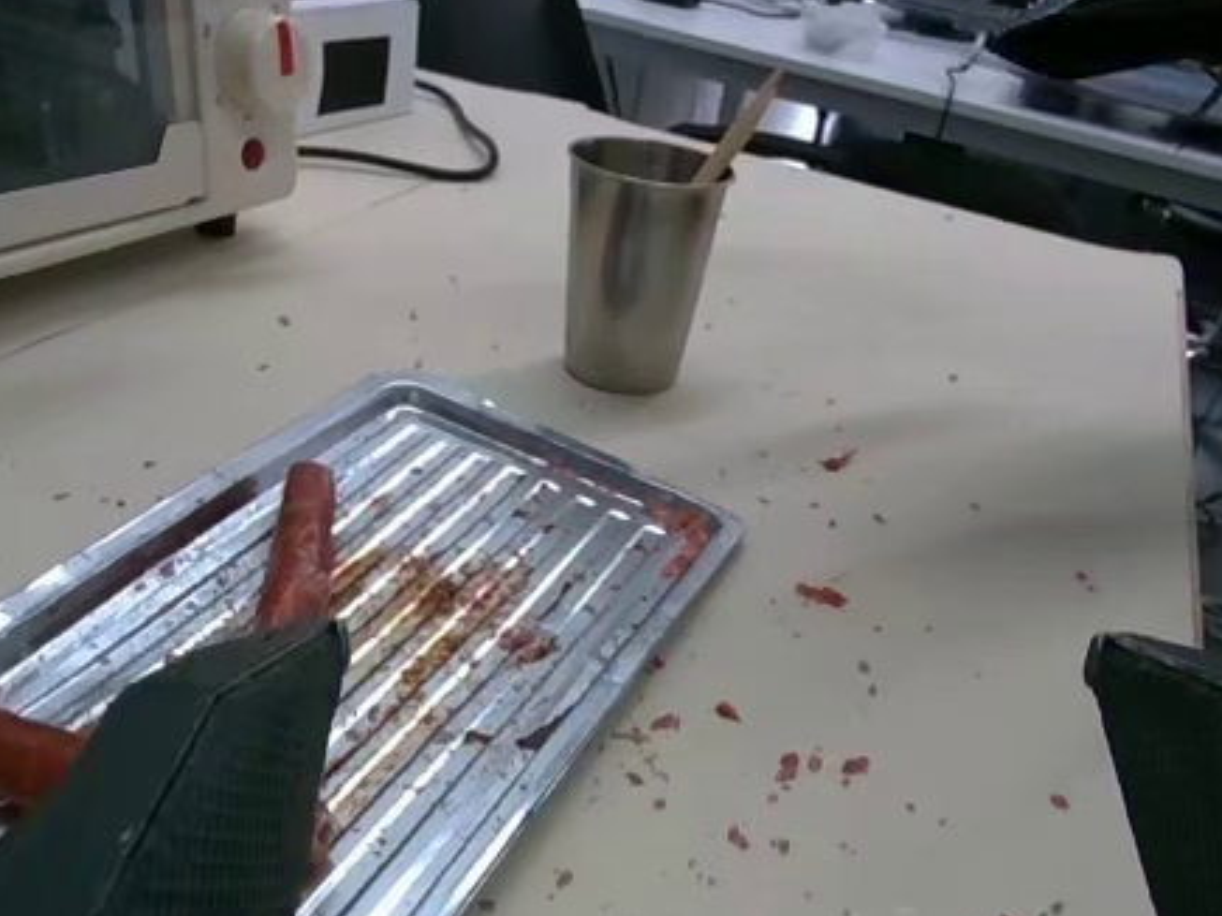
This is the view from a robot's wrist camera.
* **length estimate for the cup seen at (639, 214):** 9.6cm
* **width of the cup seen at (639, 214) in scene:** 5.2cm
* **distance from camera to the wooden skewer:** 40.9cm
* **depth reading for the cup seen at (639, 214):** 39.6cm
